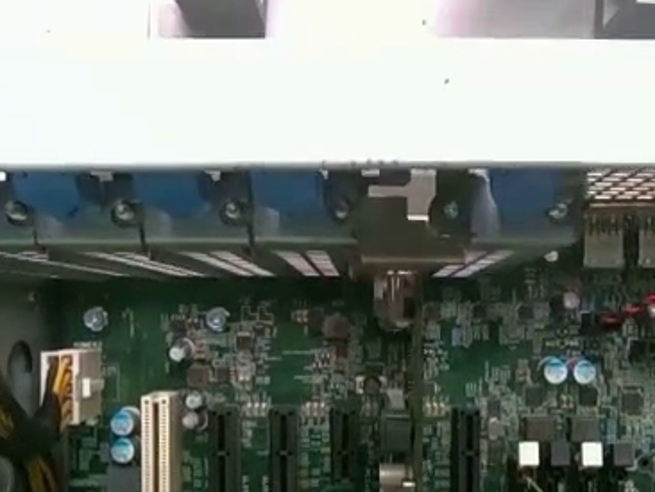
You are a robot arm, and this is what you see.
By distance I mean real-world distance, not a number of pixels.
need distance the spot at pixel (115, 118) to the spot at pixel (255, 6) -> Roughly 0.169 m
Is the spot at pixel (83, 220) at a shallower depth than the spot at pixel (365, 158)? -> No
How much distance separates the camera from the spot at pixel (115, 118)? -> Roughly 0.095 m
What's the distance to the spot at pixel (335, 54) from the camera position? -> Roughly 0.095 m
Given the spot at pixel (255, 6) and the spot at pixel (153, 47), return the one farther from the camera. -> The spot at pixel (255, 6)
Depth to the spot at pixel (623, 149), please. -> Roughly 0.091 m
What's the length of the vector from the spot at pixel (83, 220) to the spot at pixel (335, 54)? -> Roughly 0.066 m
